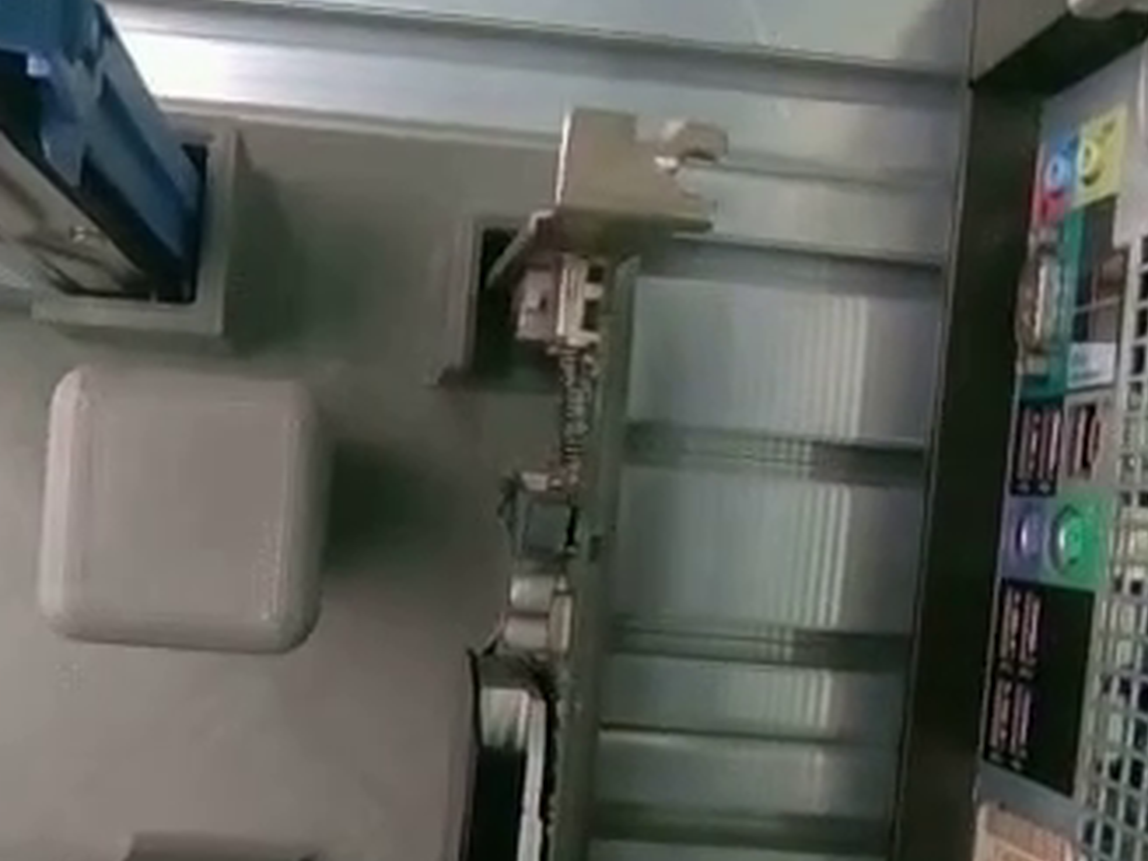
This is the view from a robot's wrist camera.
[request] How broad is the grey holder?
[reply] 29mm.
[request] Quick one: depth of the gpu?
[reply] 209mm.
